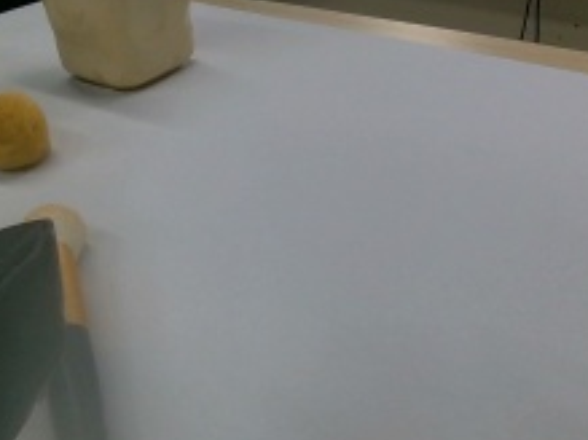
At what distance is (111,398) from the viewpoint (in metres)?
0.200

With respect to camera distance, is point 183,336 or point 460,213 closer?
point 183,336

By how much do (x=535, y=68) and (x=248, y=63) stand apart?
0.685 feet

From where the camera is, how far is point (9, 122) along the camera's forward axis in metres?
0.313

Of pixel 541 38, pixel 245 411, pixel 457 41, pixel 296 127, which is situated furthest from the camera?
pixel 541 38

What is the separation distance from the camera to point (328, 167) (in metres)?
0.312

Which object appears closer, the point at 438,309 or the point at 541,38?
the point at 438,309

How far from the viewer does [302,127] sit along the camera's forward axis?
0.352m

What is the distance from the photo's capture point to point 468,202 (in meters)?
0.280

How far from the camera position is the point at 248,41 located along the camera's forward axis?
0.481 meters

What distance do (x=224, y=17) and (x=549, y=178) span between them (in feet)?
1.165

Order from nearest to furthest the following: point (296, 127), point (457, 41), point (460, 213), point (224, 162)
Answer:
point (460, 213) < point (224, 162) < point (296, 127) < point (457, 41)

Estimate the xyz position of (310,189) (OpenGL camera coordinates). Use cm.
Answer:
(0.8, 1.6, -29.7)

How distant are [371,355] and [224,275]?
0.073 meters

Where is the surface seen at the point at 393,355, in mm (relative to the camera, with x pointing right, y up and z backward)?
(35, -48, -208)

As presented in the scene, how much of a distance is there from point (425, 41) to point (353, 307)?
309 millimetres

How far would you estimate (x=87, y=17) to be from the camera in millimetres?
377

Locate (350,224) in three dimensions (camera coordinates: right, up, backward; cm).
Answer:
(2.6, -0.2, -27.2)

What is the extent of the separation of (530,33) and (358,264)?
140.5cm

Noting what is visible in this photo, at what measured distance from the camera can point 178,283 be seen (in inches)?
9.64

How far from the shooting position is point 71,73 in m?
0.424

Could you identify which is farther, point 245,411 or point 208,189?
point 208,189

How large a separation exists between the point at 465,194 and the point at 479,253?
45 mm
